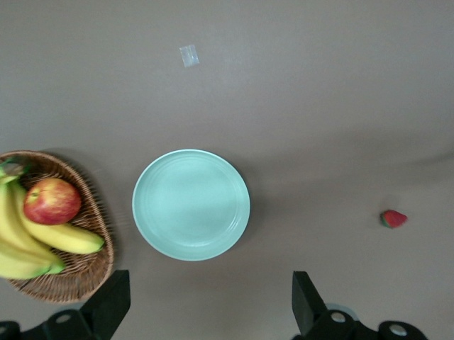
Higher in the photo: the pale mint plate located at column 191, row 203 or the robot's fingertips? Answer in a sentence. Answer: The pale mint plate located at column 191, row 203 is higher in the photo.
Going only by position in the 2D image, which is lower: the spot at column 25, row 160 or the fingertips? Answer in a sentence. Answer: In the 2D image, the fingertips appear lower than the spot at column 25, row 160.
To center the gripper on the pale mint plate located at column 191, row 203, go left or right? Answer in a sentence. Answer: I'd say left.
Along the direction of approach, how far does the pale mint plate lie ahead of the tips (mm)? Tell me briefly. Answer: Roughly 319 millimeters.
